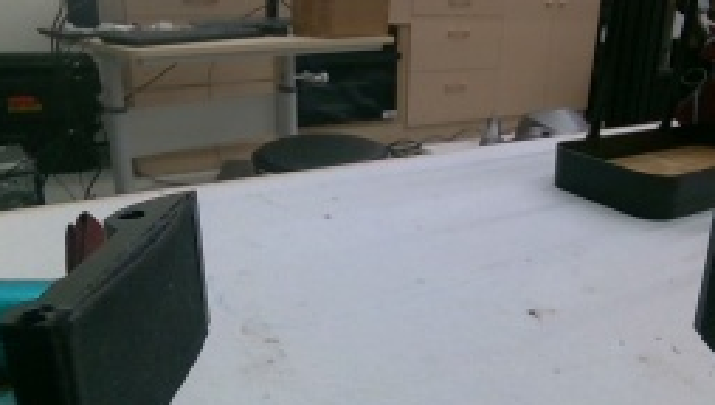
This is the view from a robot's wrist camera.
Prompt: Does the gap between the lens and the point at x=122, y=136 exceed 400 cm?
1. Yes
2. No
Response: 2

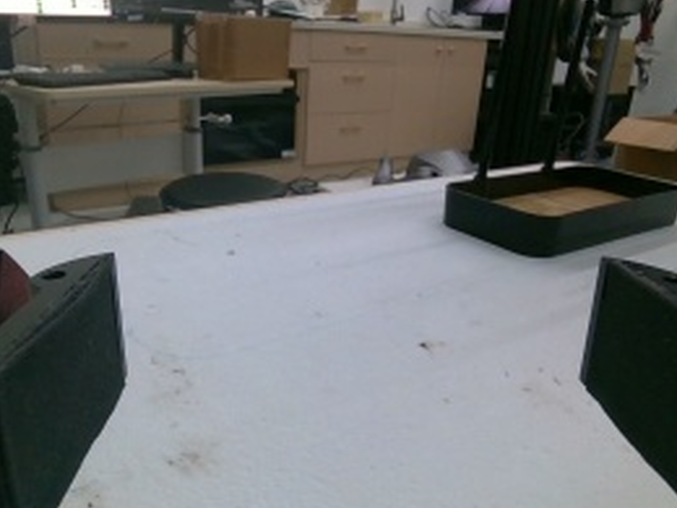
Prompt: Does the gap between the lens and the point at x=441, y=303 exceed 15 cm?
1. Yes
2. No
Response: 1

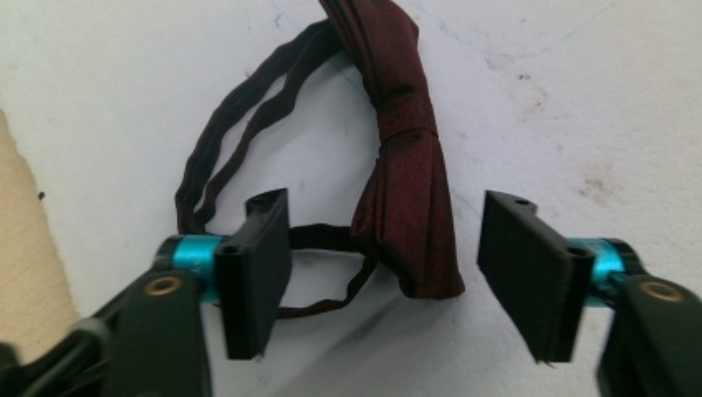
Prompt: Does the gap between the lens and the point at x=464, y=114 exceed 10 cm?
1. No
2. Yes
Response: 2

